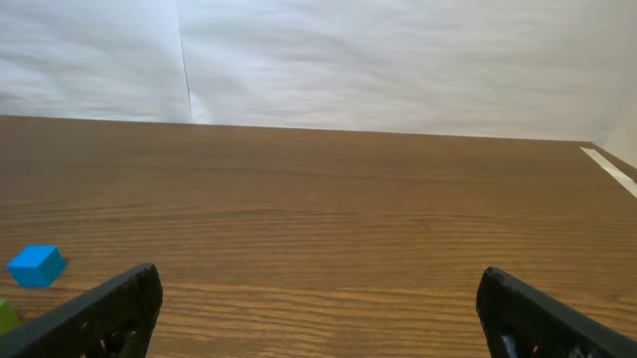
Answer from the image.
How far must I translate sideways so my jaws align with the blue cube?
left: 9.9 inches
Teleop check — nudging the hand 3 inches forward, would it still be short of the blue cube?
yes
